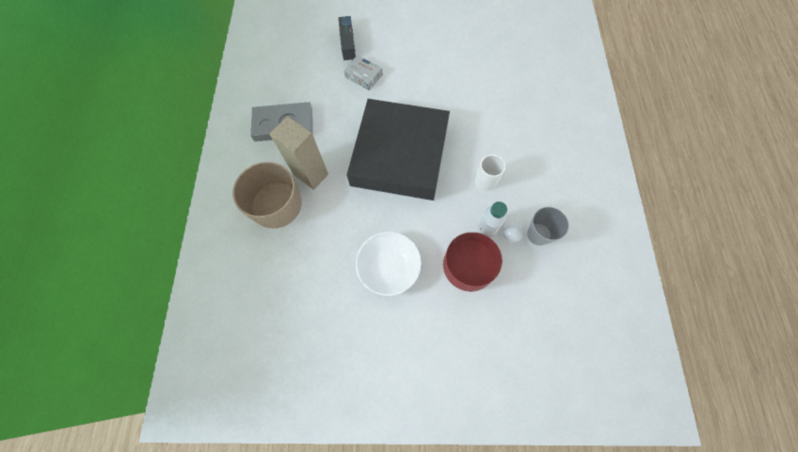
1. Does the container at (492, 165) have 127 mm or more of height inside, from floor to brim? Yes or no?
no
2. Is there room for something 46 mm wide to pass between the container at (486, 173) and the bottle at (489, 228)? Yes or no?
yes
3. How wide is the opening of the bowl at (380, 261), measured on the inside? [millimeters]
127 mm
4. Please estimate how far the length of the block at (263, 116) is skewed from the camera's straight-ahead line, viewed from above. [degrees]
86°
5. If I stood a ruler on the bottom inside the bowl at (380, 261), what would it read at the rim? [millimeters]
31 mm
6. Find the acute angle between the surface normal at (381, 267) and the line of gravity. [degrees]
0°
